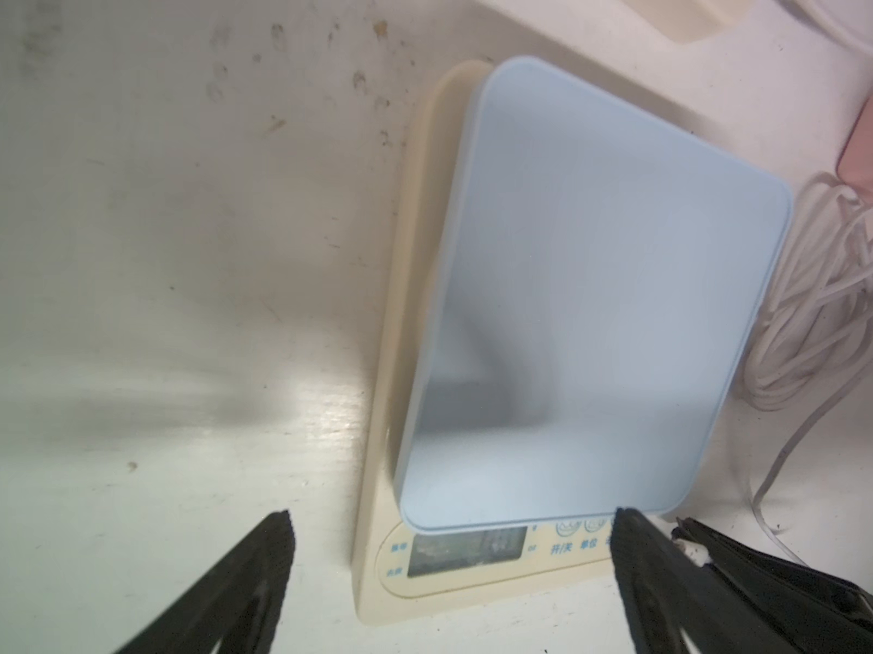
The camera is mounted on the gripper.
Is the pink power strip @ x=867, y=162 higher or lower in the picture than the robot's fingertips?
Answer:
The pink power strip @ x=867, y=162 is higher in the picture.
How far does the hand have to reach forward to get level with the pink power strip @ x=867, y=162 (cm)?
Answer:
Still 12.4cm.
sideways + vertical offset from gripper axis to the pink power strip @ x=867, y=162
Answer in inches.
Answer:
It's 7.7in to the right and 2.9in up.
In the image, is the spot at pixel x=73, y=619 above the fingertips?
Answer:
No.
